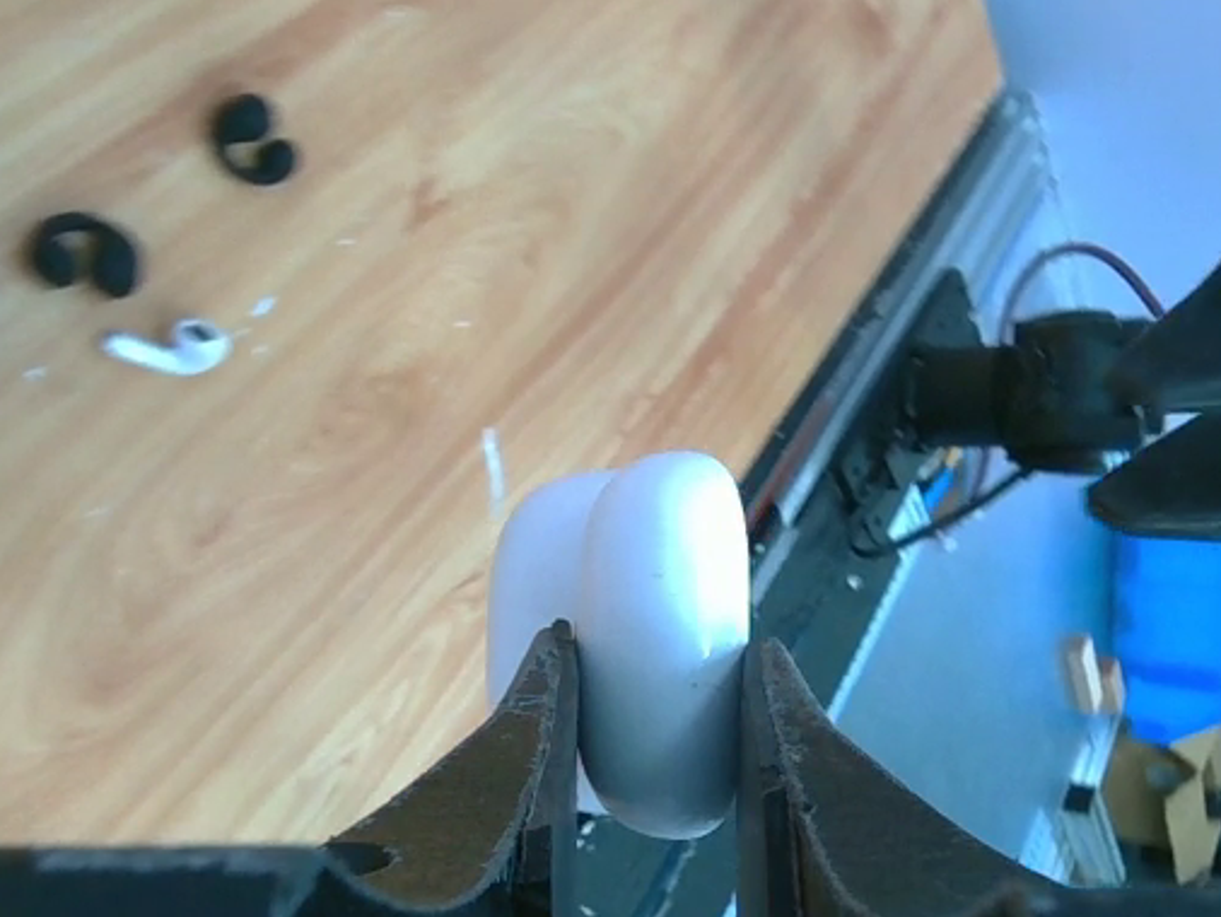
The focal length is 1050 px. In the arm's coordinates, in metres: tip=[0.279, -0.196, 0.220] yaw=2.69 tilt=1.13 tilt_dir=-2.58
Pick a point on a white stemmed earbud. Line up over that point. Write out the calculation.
White stemmed earbud: pixel (194, 353)
Where the gripper would land: (95, 579)
Gap right in the picture: about 0.022 m
Gap up in the picture: about 0.065 m
Picture right, in the arm's axes = (cos(yaw), sin(yaw)) = (cos(2.69), sin(2.69)) = (-0.900, 0.436)
Picture up, in the arm's axes = (-sin(yaw), cos(yaw)) = (-0.436, -0.900)
Move = gap right * picture right + gap up * picture up = 0.022 * (-0.900, 0.436) + 0.065 * (-0.436, -0.900) = (-0.048, -0.049) m
New position = tip + move = (0.279, -0.196) + (-0.048, -0.049) = (0.231, -0.245) m
Length of the move = sqrt((-0.048)^2 + (-0.049)^2) = 0.069 m
Lined up before the move (within 0.02 m)? 0.069 >= 0.02, so no
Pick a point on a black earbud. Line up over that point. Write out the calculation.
Black earbud: pixel (73, 230)
Where the gripper would land: (95, 579)
Gap right in the picture: about -0.010 m
Gap up in the picture: about 0.094 m
Picture right, in the arm's axes = (cos(yaw), sin(yaw)) = (cos(2.69), sin(2.69)) = (-0.900, 0.436)
Picture up, in the arm's axes = (-sin(yaw), cos(yaw)) = (-0.436, -0.900)
Move = gap right * picture right + gap up * picture up = -0.010 * (-0.900, 0.436) + 0.094 * (-0.436, -0.900) = (-0.032, -0.089) m
New position = tip + move = (0.279, -0.196) + (-0.032, -0.089) = (0.247, -0.285) m
Length of the move = sqrt((-0.032)^2 + (-0.089)^2) = 0.095 m
Lined up before the move (within 0.02 m)? 0.095 >= 0.02, so no
